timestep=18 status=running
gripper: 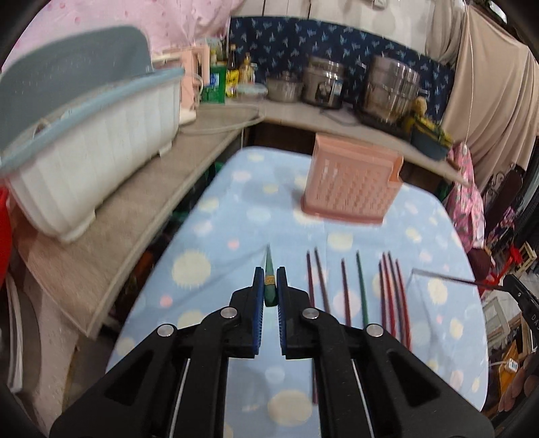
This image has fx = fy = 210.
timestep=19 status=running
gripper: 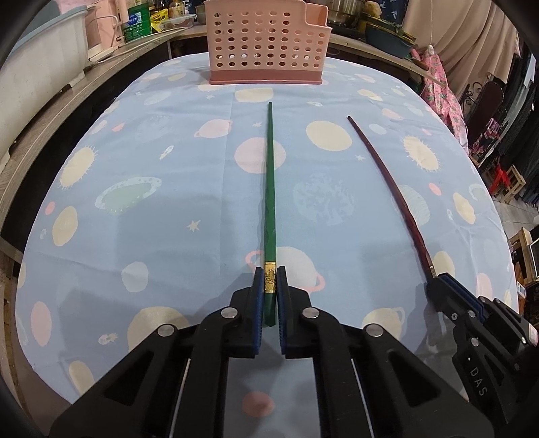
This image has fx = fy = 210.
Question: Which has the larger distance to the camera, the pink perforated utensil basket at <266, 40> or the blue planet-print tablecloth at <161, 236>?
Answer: pink perforated utensil basket

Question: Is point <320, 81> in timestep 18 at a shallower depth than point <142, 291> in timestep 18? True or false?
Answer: False.

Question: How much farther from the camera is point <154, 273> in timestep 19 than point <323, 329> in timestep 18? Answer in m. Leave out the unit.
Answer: 0.063

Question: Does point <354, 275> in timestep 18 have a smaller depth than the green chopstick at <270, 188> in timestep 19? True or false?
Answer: False.

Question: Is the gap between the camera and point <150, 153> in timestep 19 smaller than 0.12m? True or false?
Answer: False.

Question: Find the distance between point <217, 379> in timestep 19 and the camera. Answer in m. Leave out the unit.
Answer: 0.042

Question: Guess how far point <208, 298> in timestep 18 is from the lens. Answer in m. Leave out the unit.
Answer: 0.266

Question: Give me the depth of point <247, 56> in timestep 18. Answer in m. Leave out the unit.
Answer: 0.875

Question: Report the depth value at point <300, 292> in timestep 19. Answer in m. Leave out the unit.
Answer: 0.094

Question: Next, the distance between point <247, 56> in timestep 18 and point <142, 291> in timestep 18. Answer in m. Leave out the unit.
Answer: 1.176

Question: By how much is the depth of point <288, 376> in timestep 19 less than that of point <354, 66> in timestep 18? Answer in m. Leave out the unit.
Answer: 0.808

